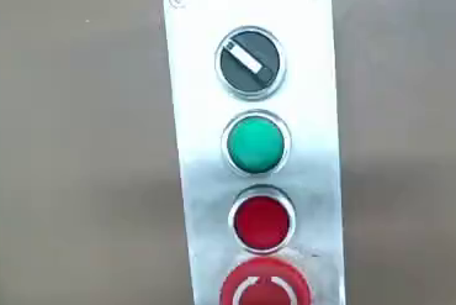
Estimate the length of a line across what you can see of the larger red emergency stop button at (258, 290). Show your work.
Actual size ≈ 3.7 cm
Edges: (221, 290), (309, 290)
Size in pixels = 309 - 221 = 88 px
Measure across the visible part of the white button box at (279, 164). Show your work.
Actual size ≈ 7.0 cm
Edges: (180, 171), (340, 161)
Size in pixels = sqrt((340 - 180)^2 + (171 - 161)^2) = 160 px
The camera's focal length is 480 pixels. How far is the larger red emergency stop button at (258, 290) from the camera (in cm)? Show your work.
Distance = focal length * actual size / size in pixels = 480 * 3.7 / 88 = 20.2 cm
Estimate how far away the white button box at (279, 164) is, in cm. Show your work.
Distance = focal length * actual size / size in pixels = 480 * 7.0 / 160 = 21.0 cm
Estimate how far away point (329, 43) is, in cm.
20.1
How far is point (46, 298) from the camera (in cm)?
29.3
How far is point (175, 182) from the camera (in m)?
0.279
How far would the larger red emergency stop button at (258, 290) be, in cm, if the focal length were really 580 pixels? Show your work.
Distance = focal length * actual size / size in pixels = 580 * 3.7 / 88 = 24.4 cm
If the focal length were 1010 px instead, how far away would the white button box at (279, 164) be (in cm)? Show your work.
Distance = focal length * actual size / size in pixels = 1010 * 7.0 / 160 = 44.2 cm
